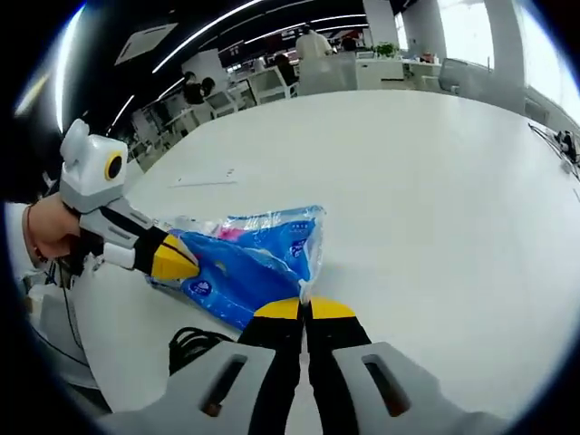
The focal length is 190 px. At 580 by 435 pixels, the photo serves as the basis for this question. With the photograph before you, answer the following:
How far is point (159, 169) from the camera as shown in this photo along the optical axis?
0.630 m

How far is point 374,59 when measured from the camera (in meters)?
2.275

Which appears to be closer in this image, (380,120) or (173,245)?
(173,245)

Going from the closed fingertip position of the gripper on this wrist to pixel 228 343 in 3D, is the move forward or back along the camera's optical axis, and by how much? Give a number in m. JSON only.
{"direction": "back", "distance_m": 0.072}

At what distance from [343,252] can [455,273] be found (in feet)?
0.404

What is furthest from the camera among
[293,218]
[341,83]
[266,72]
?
[266,72]

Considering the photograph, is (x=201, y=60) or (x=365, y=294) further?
(x=201, y=60)

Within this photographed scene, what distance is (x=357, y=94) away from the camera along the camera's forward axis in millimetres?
605

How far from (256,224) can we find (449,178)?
0.273 meters

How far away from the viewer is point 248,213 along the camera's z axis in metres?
0.274

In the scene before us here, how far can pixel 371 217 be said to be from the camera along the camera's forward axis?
21.4cm

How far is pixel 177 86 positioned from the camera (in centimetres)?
365.2

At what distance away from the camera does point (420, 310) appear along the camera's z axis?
0.419 ft

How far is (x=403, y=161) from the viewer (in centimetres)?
27.0

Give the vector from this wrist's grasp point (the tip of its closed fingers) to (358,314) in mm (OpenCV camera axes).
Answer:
(39, 34, 17)

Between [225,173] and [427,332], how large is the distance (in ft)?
1.403

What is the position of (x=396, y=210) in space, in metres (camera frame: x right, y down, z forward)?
(0.115, 0.000, 0.211)

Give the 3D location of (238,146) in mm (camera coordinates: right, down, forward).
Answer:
(-167, -175, 480)

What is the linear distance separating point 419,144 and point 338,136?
0.167m

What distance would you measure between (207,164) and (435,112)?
2.125 feet

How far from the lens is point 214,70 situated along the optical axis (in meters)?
3.825

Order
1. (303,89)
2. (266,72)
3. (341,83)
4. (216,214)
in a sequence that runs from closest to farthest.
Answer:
(216,214) < (341,83) < (303,89) < (266,72)

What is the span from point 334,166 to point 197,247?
235mm

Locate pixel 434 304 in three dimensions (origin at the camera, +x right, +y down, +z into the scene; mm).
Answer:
(120, 84, 126)

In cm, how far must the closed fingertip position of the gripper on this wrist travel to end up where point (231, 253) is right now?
7.0

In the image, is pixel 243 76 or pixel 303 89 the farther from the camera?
pixel 243 76

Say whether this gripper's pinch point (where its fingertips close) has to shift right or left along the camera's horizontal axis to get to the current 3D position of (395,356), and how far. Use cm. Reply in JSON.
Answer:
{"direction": "right", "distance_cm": 2.0}
